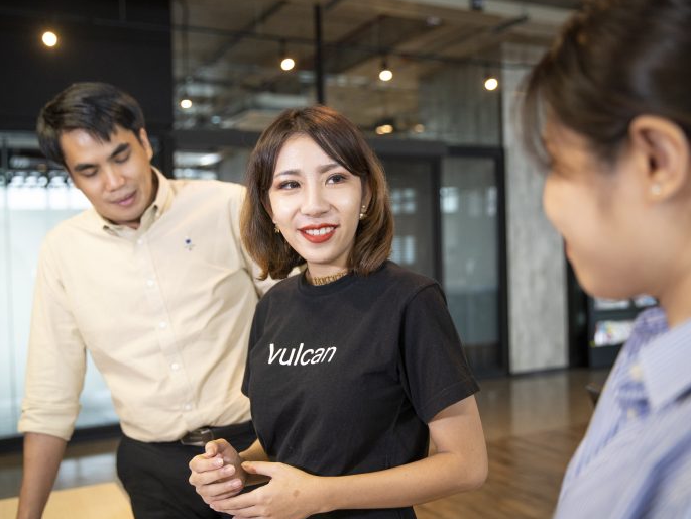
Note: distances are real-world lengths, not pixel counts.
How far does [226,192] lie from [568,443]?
412 centimetres

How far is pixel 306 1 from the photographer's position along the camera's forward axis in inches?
232

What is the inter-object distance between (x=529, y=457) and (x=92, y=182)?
13.1 feet

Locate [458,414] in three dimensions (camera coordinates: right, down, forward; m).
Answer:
(0.20, 0.28, 1.19)

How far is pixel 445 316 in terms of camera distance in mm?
1233

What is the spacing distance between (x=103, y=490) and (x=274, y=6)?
513 centimetres

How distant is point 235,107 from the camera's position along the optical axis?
6.45 meters

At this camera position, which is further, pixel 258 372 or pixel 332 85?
pixel 332 85

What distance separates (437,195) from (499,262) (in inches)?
47.3

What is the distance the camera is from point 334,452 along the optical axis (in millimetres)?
1219

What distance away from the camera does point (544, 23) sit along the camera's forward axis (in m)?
7.01

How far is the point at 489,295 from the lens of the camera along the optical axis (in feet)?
25.7

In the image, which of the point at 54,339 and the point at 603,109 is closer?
the point at 603,109

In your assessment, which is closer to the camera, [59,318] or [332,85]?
[59,318]

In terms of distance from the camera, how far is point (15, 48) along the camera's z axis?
17.6 ft

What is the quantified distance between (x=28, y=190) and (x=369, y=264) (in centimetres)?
506

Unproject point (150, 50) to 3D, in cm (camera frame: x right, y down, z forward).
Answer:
(-170, -182, 580)

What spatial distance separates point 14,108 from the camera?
5374mm

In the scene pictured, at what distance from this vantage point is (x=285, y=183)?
1.35 m

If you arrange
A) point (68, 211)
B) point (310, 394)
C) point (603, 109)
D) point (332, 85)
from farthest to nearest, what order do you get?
point (332, 85), point (68, 211), point (310, 394), point (603, 109)

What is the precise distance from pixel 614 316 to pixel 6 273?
687 centimetres

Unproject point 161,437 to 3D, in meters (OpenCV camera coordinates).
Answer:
(-0.50, 0.49, 1.81)

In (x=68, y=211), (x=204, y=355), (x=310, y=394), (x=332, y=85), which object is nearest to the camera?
(x=310, y=394)
